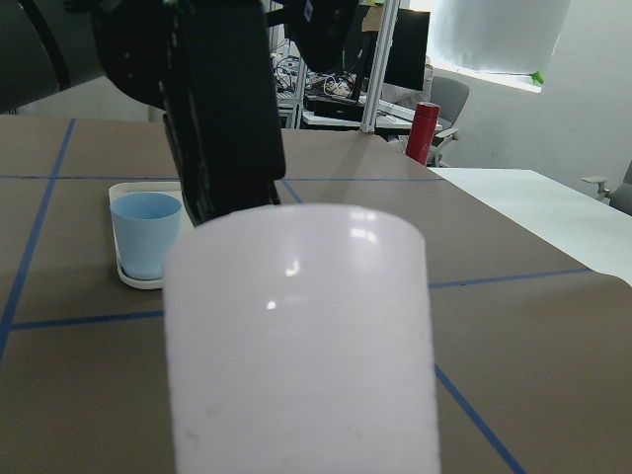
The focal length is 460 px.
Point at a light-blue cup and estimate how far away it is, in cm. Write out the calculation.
Pixel: (145, 247)
Edges: (146, 193), (146, 279)
Span in pixels = 279 - 193 = 86 px
True span ≈ 10.2 cm
Depth = focal length · true span / span in pixels = 460 · 10.2 / 86 = 54.6 cm
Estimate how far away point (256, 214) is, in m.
0.118
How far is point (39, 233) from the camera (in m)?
0.592
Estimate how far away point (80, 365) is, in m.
0.402
